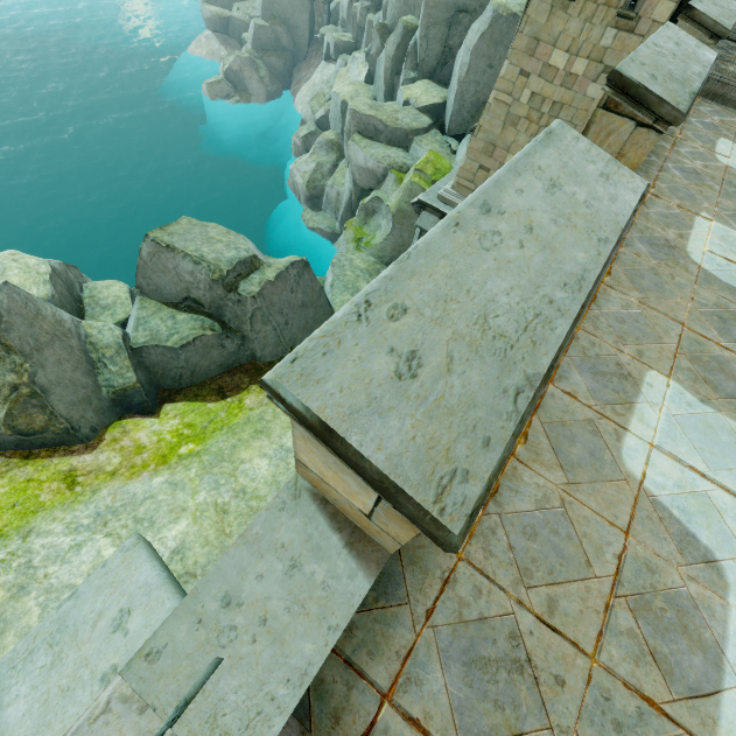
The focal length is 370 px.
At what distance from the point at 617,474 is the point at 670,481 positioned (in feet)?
1.56

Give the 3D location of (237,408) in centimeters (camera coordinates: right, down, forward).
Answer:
(-504, 158, 1442)

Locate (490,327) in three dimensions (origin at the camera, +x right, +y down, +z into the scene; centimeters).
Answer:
(42, -14, 129)

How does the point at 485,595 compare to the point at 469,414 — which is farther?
the point at 485,595

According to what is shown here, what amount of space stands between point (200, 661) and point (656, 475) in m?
3.53

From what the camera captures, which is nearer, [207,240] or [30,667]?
[30,667]

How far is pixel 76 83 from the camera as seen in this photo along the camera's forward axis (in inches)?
1910

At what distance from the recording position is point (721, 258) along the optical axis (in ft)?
16.8

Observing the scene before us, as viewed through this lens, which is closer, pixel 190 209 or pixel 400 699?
pixel 400 699

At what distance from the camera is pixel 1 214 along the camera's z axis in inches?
1417

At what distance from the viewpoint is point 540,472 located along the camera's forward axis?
3017 millimetres

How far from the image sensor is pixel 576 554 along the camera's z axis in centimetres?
270

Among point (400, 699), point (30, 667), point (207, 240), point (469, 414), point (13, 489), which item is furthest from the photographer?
point (207, 240)

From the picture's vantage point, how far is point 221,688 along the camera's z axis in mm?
1361

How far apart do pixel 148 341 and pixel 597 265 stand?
15.5m

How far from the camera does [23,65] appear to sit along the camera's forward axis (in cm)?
4772

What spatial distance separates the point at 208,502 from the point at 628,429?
429 inches

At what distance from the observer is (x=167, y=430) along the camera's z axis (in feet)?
43.3

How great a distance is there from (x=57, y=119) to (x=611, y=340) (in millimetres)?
66717

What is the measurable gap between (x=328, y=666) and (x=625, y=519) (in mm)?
2407

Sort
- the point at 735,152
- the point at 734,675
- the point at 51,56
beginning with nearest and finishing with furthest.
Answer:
the point at 734,675, the point at 735,152, the point at 51,56

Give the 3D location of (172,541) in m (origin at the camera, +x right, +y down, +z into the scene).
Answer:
(-5.23, 4.64, 9.98)

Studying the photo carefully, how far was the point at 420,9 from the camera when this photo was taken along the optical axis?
960 inches
